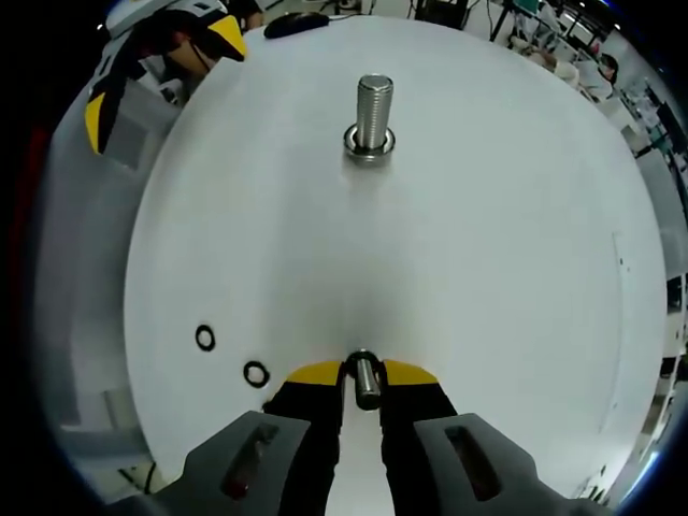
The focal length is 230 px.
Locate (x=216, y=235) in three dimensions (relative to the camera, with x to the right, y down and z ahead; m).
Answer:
(-0.098, -0.019, 0.144)

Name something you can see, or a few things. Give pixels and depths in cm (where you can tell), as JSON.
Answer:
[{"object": "small bolt", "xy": [368, 381]}, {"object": "large bolt", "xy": [373, 108], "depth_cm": 10.5}, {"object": "large washer", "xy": [368, 143], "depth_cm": 13.4}]

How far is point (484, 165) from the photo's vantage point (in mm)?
155

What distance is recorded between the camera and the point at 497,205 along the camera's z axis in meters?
0.147

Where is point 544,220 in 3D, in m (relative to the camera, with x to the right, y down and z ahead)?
(0.169, -0.037, 0.145)

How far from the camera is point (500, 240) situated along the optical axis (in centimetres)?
14.2

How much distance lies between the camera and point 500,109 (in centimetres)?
17.3

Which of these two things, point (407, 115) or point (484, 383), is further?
point (407, 115)

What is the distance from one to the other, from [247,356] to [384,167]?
0.159 m

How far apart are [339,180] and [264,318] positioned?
0.104m

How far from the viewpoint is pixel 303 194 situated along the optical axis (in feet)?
0.489

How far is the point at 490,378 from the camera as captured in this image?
0.122m

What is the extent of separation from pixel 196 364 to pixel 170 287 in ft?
0.207

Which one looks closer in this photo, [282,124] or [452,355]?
[452,355]

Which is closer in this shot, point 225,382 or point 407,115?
point 225,382

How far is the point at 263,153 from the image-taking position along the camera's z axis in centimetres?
15.8

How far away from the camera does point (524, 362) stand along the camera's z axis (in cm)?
12.3

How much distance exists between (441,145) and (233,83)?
0.252 meters
